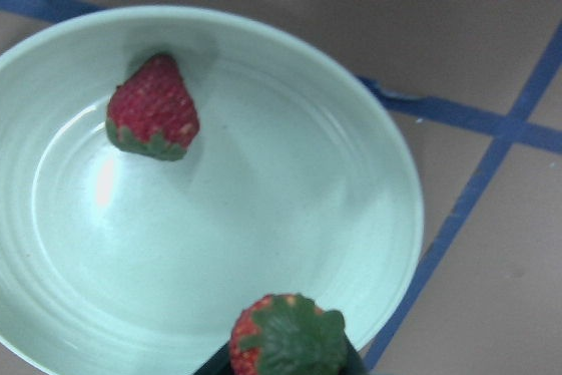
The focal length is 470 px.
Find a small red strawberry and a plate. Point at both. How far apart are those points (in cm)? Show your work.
Small red strawberry: at (151, 117), depth ≈ 15.9 cm
Plate: at (113, 265), depth ≈ 21.8 cm
Offset in the image plane ≈ 6.1 cm
Depth offset = 21.8 - 15.9 = 5.9 cm
Total distance = √(offset in the image plane² + depth offset²) = √(6.1² + 5.9²) = 8.5 cm
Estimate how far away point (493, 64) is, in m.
0.172
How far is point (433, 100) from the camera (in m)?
0.179
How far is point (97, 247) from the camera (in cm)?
21.1
